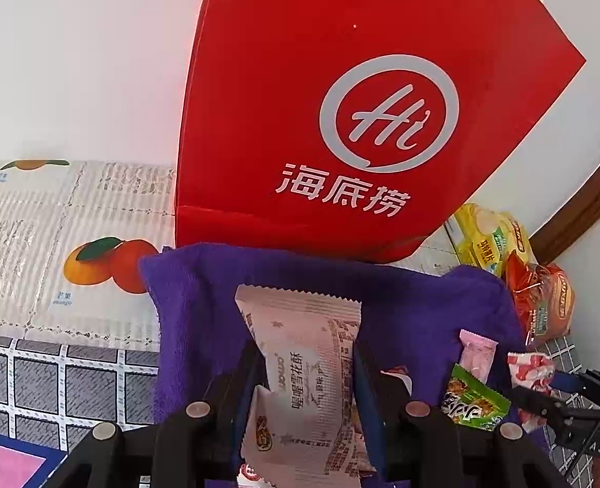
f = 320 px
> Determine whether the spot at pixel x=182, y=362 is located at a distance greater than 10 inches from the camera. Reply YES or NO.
NO
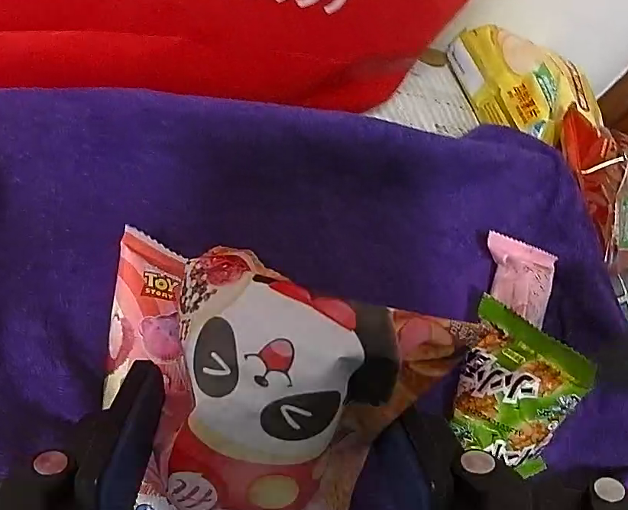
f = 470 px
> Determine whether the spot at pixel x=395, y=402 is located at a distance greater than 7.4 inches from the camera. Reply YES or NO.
NO
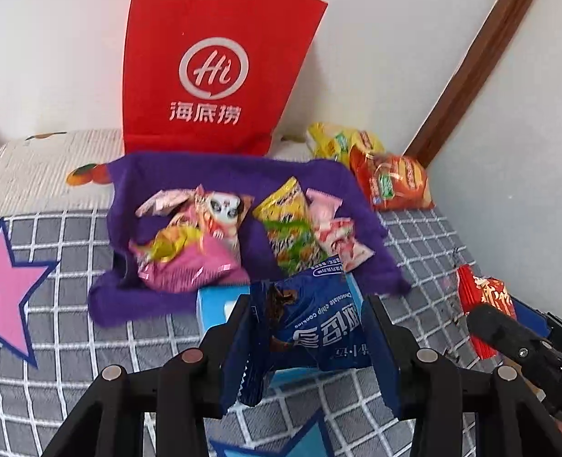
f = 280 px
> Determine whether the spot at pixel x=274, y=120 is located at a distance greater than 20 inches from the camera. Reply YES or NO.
NO
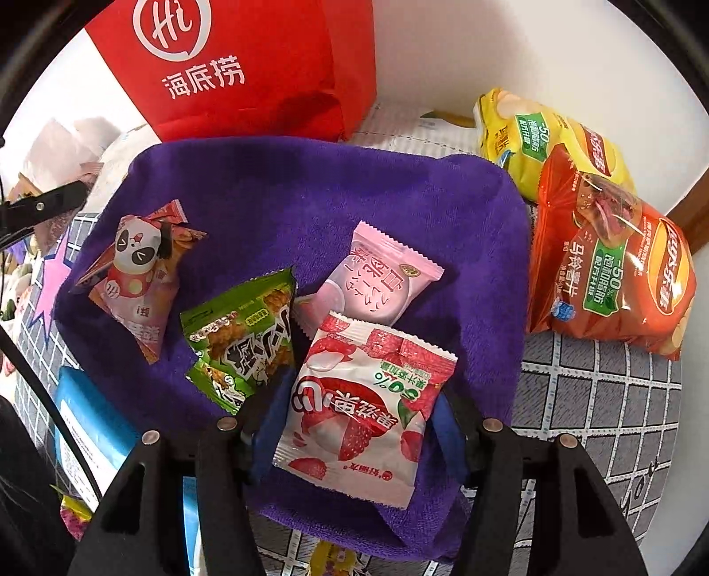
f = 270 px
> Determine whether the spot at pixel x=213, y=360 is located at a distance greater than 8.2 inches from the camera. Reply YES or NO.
NO
